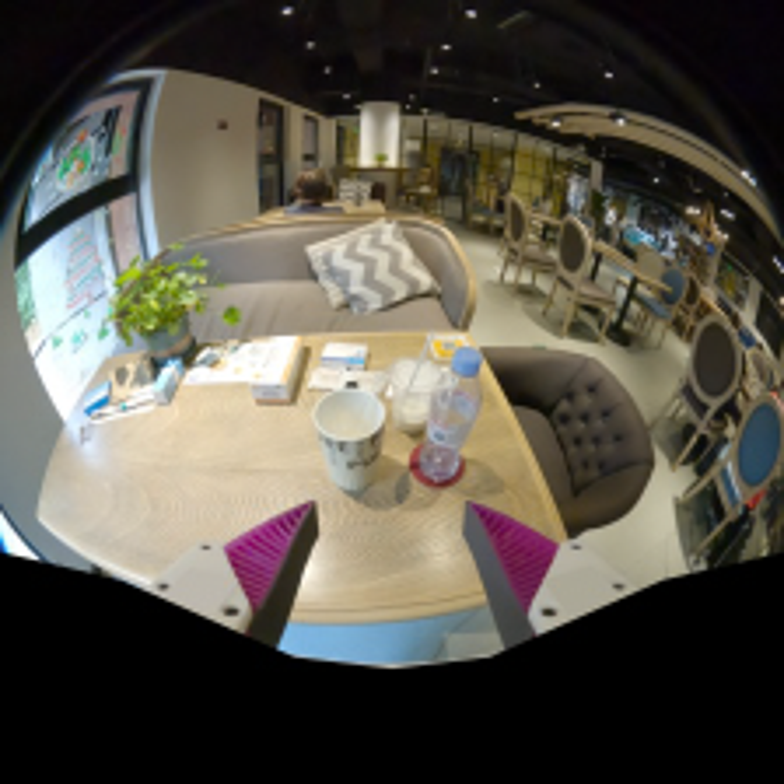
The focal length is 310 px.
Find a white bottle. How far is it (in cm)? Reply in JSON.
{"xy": [456, 404], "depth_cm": 32.9}
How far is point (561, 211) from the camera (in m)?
4.977
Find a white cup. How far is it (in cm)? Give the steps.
Position in the image: (348, 421)
Endpoints: (348, 390), (348, 488)
Span in the image = 488 - 390 = 98 px
Actual span ~ 13.8 cm
Distance = focal length * actual span / span in the image = 310 * 13.8 / 98 = 43.7 cm
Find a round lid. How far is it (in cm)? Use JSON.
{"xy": [467, 362], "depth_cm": 30.3}
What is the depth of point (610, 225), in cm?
462.8
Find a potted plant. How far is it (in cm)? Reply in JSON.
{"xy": [152, 299], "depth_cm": 48.6}
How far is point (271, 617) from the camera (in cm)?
6.9
